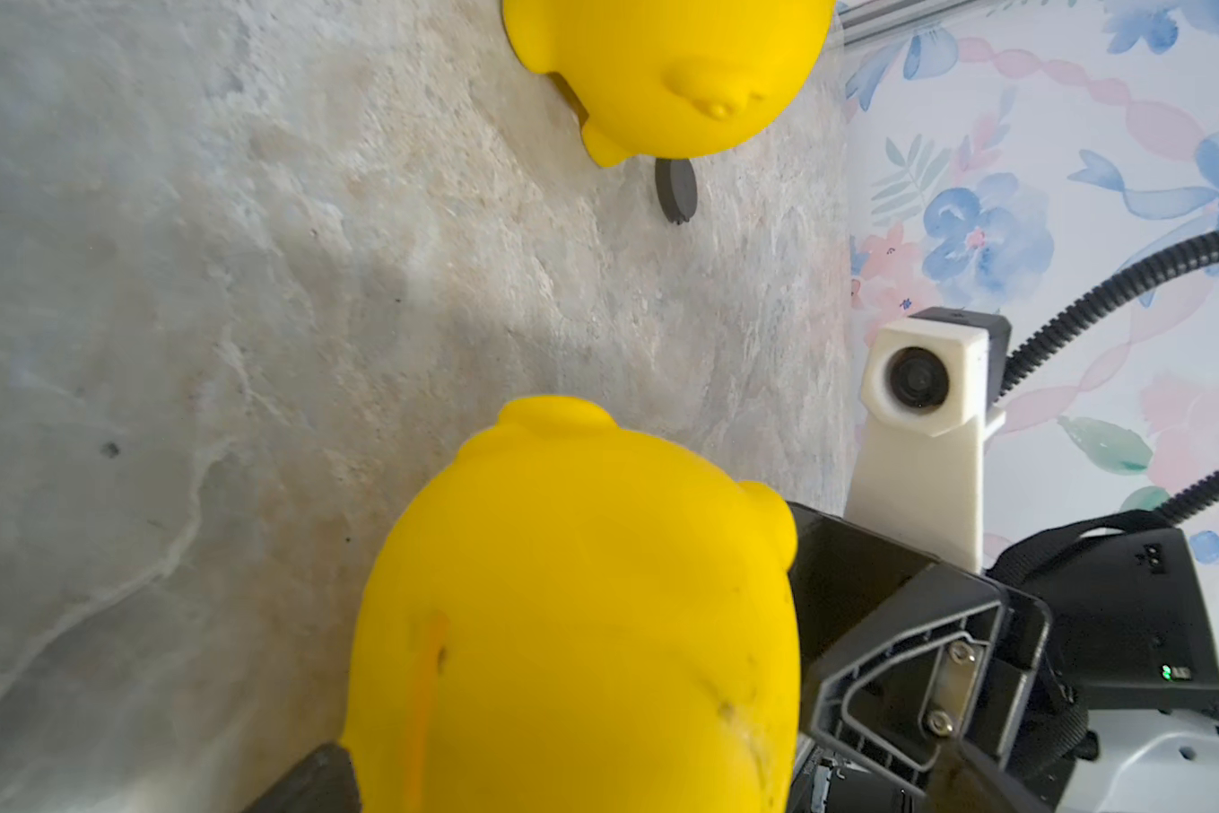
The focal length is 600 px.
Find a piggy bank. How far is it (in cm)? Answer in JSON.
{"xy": [669, 1], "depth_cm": 17.5}
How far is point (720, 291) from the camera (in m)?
0.36
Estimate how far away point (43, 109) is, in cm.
10.2
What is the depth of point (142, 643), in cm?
11.1
